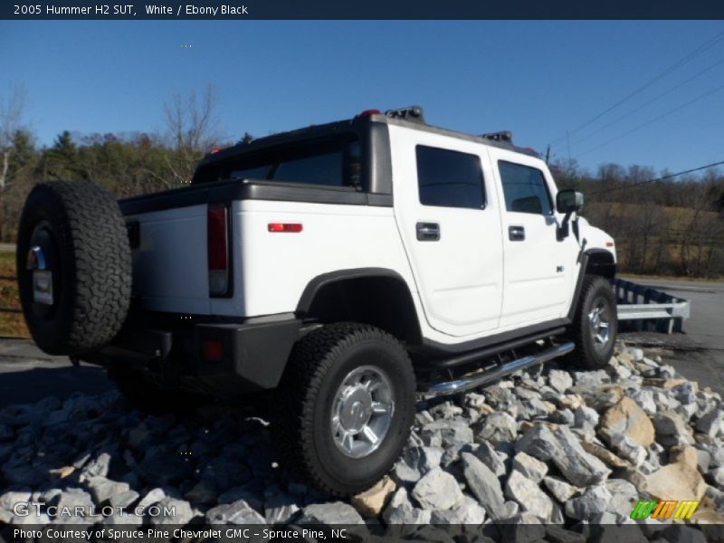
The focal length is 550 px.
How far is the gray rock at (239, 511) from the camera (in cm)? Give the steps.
Edge pixels: (205, 516), (263, 517)
Physical size ≈ 29.2 cm
Size in the image = √((263 − 205)² + (517 − 516)²) = 58 px
Distance = focal length × physical size / size in the image = 550 × 29.2 / 58 = 276.9 cm
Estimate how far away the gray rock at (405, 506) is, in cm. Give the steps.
Edge pixels: (382, 515), (431, 515)
Physical size ≈ 25.1 cm
Size in the image = 431 − 382 = 49 px
Distance = focal length × physical size / size in the image = 550 × 25.1 / 49 = 281.7 cm
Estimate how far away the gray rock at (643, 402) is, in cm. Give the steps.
Edge pixels: (635, 390), (656, 412)
Physical size ≈ 23.4 cm
Size in the image = √((656 − 635)² + (412 − 390)²) = 30 px
Distance = focal length × physical size / size in the image = 550 × 23.4 / 30 = 429.0 cm
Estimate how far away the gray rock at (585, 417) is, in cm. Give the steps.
Edge pixels: (574, 417), (599, 417)
Physical size ≈ 17.7 cm
Size in the image = 599 − 574 = 25 px
Distance = focal length × physical size / size in the image = 550 × 17.7 / 25 = 389.4 cm
